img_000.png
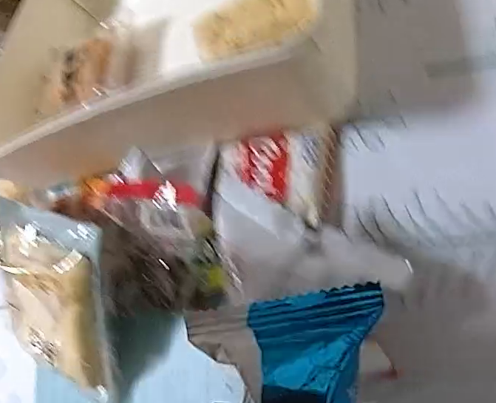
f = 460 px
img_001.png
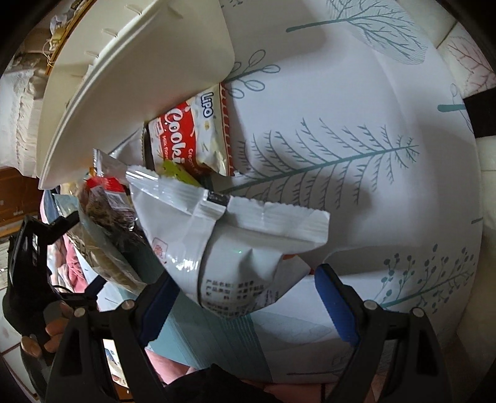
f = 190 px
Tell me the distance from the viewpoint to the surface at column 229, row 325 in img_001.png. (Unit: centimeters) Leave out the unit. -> 16.4
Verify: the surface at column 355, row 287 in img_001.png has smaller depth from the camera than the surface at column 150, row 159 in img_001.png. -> yes
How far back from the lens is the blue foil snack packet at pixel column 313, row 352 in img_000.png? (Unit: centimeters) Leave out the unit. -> 10.5
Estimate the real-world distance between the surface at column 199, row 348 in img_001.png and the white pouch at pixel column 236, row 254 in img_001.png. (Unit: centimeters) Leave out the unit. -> 21.2
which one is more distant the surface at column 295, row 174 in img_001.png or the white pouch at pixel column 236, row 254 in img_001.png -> surface at column 295, row 174 in img_001.png
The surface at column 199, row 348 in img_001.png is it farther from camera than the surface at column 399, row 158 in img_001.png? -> yes
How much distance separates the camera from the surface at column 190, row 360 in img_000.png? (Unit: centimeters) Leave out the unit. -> 27.7
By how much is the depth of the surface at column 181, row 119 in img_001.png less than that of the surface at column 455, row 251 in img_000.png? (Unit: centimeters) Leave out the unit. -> 10.6
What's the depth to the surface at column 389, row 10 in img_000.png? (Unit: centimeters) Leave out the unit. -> 30.3
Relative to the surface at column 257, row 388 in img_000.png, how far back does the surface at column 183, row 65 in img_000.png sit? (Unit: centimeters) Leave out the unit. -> 27.3
